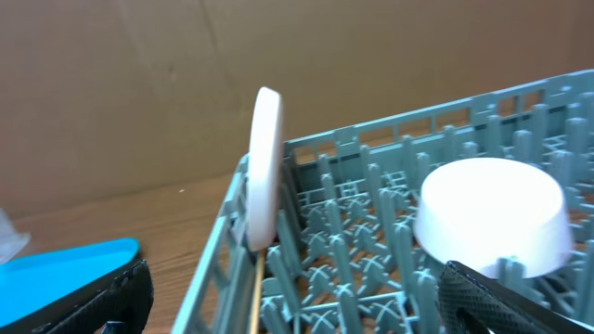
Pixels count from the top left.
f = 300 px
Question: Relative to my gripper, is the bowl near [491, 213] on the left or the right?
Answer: right

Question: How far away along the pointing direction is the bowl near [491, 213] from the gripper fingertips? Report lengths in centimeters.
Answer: 11.5 centimeters

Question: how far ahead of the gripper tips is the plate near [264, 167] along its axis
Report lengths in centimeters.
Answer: 16.5 centimeters

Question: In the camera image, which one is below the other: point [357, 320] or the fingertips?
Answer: point [357, 320]

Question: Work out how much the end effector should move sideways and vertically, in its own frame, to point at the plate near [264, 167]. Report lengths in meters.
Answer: left by 0.027 meters, down by 0.039 meters

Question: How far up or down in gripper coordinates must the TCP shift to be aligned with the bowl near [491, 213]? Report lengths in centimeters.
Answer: down by 5.3 centimeters

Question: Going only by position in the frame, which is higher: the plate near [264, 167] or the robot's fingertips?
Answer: the plate near [264, 167]

